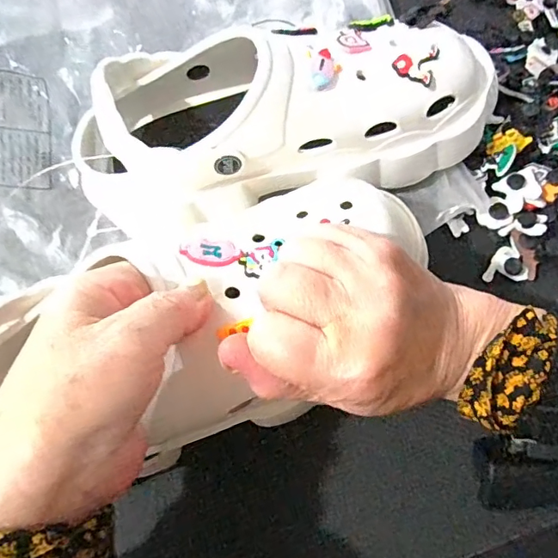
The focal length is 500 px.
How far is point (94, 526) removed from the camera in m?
0.20

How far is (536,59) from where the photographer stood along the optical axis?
0.36m

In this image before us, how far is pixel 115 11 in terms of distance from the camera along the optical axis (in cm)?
42.2

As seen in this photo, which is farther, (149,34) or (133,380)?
(149,34)

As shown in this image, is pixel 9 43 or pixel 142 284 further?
pixel 9 43

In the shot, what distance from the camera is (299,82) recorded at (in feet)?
0.91

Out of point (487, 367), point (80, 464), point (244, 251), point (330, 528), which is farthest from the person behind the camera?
point (330, 528)

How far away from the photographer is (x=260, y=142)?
0.941 ft

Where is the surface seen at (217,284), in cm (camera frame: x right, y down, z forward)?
(-2.9, 0.3, 24.5)

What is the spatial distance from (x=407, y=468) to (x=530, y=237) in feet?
0.54

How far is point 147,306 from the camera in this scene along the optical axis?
0.679 ft

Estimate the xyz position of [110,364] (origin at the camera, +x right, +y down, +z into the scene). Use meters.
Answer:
(-0.059, 0.031, 0.183)

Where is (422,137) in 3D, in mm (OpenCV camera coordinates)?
(89, -87, 301)

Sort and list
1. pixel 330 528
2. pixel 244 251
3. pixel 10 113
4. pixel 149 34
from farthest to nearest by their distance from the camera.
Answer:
pixel 149 34
pixel 10 113
pixel 330 528
pixel 244 251

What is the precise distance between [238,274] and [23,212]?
0.665 ft

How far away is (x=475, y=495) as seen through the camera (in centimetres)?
27.5

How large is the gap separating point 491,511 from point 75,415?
0.23 metres

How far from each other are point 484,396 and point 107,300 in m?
0.17

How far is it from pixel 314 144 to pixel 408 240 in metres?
0.08

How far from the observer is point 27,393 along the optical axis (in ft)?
0.59

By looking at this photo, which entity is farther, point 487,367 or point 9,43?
point 9,43

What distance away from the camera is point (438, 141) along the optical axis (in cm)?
30.6

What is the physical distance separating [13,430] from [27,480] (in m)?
0.02
